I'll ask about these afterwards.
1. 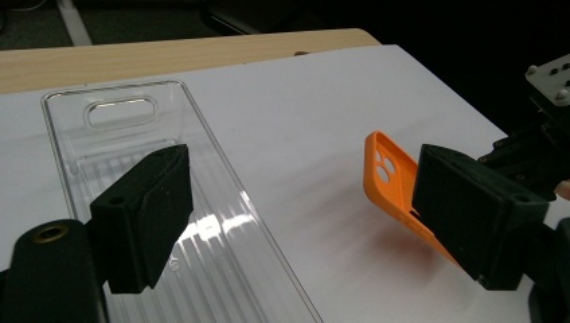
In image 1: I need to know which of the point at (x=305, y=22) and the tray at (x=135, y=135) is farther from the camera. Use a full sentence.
Comparing how far the point at (x=305, y=22) and the tray at (x=135, y=135) are from the camera, the farther is the point at (x=305, y=22).

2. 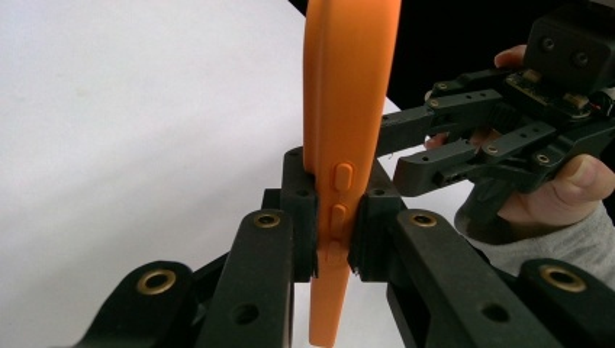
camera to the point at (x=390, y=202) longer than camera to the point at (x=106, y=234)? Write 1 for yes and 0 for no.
0

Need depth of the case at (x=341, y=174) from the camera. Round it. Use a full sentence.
The case at (x=341, y=174) lies at roughly 3 in from the camera.

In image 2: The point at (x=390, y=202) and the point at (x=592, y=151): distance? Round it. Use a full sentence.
Taking depth into account, the point at (x=390, y=202) and the point at (x=592, y=151) are 8 in apart.

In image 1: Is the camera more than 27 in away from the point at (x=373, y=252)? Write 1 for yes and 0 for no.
0

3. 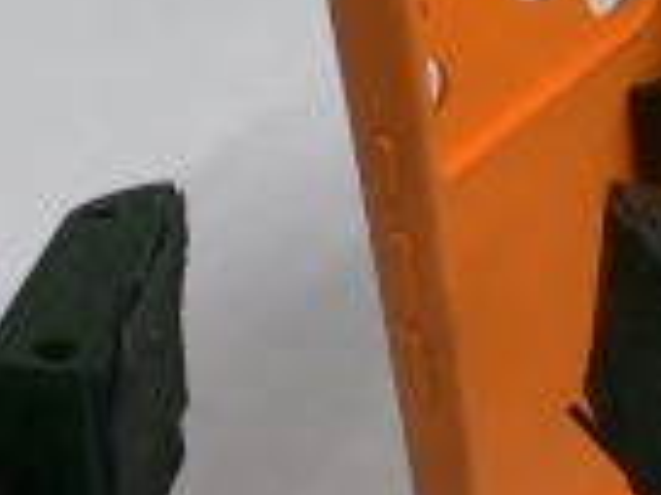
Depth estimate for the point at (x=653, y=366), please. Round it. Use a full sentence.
Looking through the camera, the point at (x=653, y=366) is about 4 in away.

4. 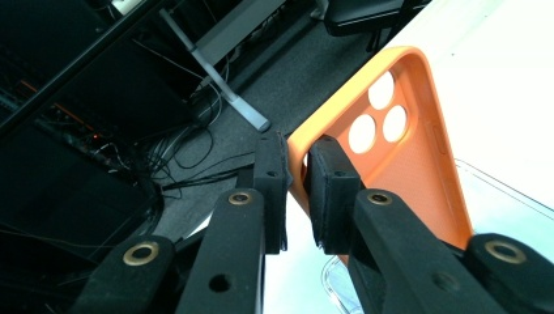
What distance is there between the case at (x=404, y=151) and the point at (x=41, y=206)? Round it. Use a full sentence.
The case at (x=404, y=151) and the point at (x=41, y=206) sit about 52 in from each other.

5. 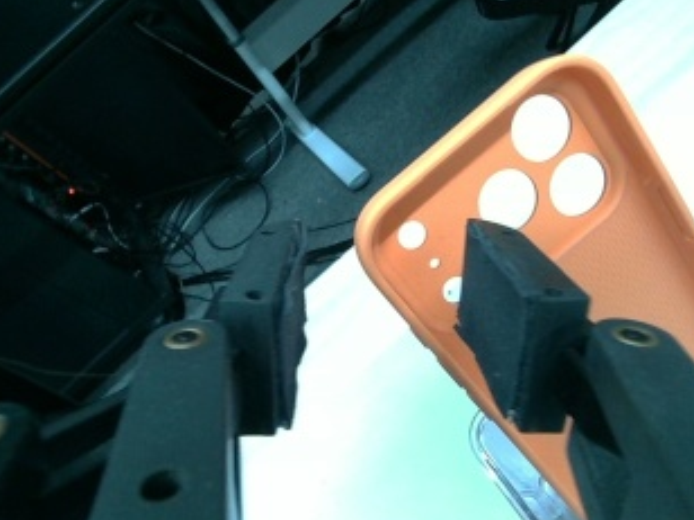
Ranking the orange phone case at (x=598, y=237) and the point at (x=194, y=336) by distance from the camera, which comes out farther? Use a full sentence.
Given the orange phone case at (x=598, y=237) and the point at (x=194, y=336), the farther one from the lens is the orange phone case at (x=598, y=237).

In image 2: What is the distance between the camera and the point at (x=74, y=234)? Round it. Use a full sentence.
The point at (x=74, y=234) sits 7 in from the camera.

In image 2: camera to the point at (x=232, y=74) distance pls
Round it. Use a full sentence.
The range from the camera to the point at (x=232, y=74) is 14 in.

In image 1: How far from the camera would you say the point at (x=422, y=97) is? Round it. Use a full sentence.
The camera's distance to the point at (x=422, y=97) comes out to 20 in.

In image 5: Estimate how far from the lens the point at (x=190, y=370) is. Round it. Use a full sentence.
The distance from the camera to the point at (x=190, y=370) is 3 in.

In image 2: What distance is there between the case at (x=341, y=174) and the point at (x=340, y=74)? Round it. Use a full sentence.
Measured point to point, the case at (x=341, y=174) and the point at (x=340, y=74) are 1 in apart.

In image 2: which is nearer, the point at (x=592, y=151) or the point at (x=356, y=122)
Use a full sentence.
Of the point at (x=356, y=122) and the point at (x=592, y=151), the one nearer the lens is the point at (x=356, y=122).

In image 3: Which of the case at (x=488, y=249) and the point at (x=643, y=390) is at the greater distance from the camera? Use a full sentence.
Of the case at (x=488, y=249) and the point at (x=643, y=390), the one sitting further away is the case at (x=488, y=249).

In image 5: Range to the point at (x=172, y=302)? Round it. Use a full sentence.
From the lens, the point at (x=172, y=302) is about 56 in away.

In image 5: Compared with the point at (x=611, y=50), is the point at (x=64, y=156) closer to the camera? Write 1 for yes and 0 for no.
0

